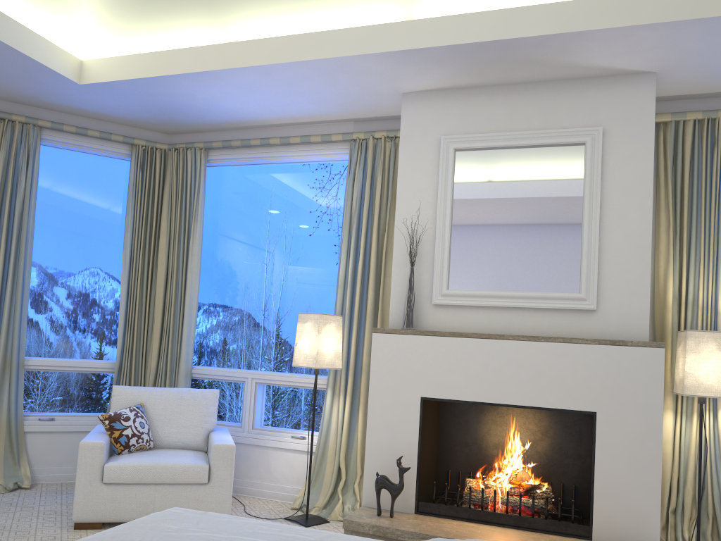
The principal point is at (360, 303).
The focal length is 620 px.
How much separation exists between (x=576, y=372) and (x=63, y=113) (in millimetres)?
3712

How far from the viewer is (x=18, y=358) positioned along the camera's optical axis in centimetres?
406

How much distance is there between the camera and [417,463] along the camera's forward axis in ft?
10.8

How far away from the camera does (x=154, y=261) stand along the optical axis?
448cm

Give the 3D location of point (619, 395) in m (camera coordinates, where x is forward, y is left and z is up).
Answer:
(2.99, -1.24, -0.44)

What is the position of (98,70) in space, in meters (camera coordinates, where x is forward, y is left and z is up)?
(3.73, 1.56, 1.40)

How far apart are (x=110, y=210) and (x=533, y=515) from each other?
3436mm

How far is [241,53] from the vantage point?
11.2 feet

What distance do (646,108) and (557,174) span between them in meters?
0.53

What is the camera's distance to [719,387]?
296 centimetres

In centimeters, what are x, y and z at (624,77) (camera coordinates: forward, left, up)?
(320, -135, 116)

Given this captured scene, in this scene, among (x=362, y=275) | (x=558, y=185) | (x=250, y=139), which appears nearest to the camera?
(x=558, y=185)

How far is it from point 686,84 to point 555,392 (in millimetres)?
1763

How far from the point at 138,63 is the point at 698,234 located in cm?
328

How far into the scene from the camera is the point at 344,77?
344 cm

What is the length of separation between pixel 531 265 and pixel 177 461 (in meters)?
2.15

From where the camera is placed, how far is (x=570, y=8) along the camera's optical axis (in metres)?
2.83

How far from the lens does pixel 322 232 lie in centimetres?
420

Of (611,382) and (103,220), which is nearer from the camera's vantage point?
(611,382)

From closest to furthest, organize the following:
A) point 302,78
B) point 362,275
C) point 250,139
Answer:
point 302,78 → point 362,275 → point 250,139

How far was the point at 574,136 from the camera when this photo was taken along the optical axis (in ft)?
10.6

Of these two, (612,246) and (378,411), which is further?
(378,411)
